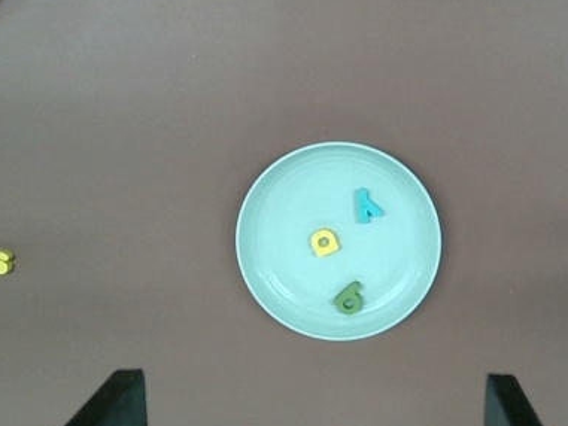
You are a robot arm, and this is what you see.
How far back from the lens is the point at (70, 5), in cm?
57.6 cm
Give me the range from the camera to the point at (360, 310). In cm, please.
58.6 cm
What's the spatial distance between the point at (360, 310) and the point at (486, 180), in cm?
18.2 cm
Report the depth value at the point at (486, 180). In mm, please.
546 mm
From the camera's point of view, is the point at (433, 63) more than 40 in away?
No
